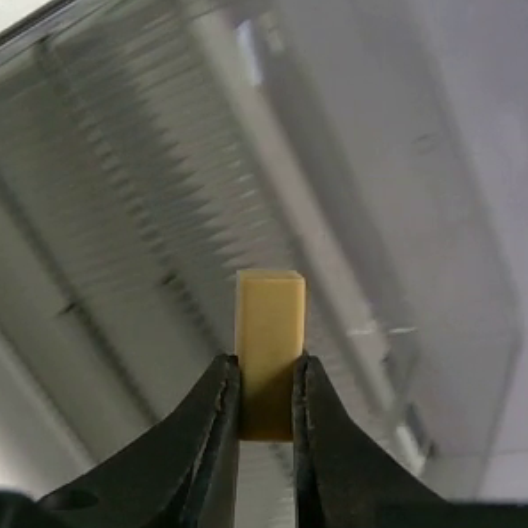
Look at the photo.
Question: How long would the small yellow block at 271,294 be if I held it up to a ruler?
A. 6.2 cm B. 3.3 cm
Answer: B. 3.3 cm

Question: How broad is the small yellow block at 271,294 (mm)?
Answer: 12 mm

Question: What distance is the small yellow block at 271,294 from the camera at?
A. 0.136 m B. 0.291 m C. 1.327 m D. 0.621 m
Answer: A. 0.136 m

